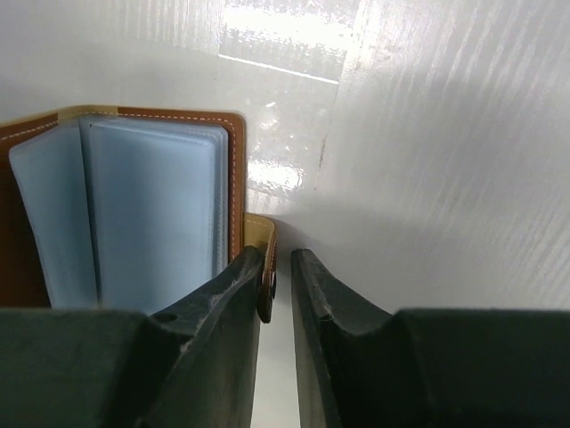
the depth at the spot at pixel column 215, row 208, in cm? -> Approximately 14.6 cm.
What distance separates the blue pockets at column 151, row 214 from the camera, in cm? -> I'd estimate 15.0 cm.
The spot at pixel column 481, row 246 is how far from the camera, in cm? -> 13.8 cm.
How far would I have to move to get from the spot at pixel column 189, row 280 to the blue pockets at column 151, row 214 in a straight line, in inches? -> Just about 1.3 in.
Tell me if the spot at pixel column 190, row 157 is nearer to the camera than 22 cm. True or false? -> true
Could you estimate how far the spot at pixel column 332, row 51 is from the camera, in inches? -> About 5.0 in.
